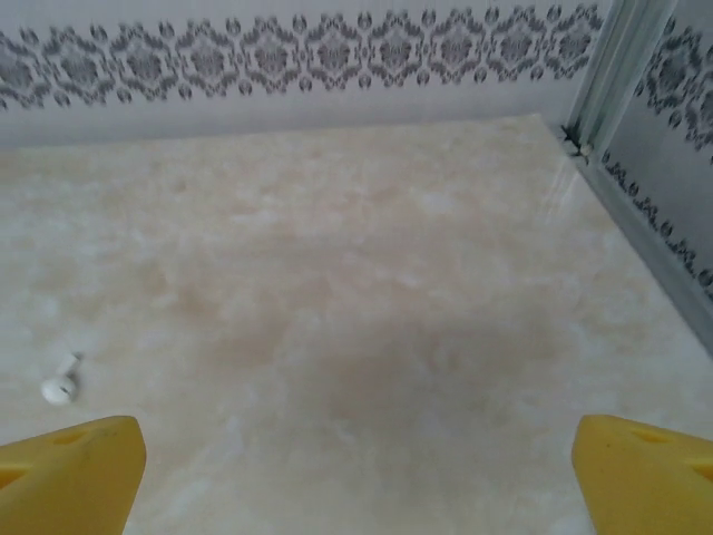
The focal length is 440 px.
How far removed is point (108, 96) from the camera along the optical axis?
426 millimetres

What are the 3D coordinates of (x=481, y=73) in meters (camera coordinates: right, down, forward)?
(0.128, -0.204, 0.446)

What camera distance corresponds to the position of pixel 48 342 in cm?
28.9

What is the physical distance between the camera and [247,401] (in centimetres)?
26.2

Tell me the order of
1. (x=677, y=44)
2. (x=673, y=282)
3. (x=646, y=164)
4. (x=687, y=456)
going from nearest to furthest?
(x=687, y=456) < (x=673, y=282) < (x=677, y=44) < (x=646, y=164)

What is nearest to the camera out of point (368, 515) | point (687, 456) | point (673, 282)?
point (687, 456)

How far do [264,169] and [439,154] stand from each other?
0.170 metres

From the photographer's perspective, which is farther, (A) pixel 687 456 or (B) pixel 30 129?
(B) pixel 30 129

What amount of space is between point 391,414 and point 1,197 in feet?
1.296

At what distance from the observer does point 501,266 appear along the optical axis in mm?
331

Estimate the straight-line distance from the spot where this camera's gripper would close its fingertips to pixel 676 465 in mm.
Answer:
56

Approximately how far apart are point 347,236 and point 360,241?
1.2 centimetres

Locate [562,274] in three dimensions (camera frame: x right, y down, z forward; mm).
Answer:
(153, 2, 326)

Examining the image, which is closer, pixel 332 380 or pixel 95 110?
pixel 332 380

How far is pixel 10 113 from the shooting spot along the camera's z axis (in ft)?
1.408

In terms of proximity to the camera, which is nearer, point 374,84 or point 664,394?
point 664,394

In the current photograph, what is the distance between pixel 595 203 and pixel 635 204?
10.0cm

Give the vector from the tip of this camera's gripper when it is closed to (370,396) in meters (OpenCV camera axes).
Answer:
(0.008, 0.039, 0.170)

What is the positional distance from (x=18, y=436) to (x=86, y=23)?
13.42 inches

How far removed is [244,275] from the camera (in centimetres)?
32.7

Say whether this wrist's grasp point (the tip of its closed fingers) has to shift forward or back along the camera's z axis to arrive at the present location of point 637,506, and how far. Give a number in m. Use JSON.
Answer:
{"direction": "back", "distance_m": 0.019}

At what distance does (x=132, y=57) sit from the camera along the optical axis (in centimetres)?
40.3

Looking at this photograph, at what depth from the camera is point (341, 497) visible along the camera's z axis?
22.6 cm

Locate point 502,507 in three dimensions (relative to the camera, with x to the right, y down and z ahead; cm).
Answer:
(7.5, 12.1, 22.2)

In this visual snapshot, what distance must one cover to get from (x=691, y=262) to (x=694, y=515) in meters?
0.401

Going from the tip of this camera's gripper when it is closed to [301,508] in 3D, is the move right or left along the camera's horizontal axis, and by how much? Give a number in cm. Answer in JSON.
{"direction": "left", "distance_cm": 2.9}

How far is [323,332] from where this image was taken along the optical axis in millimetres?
294
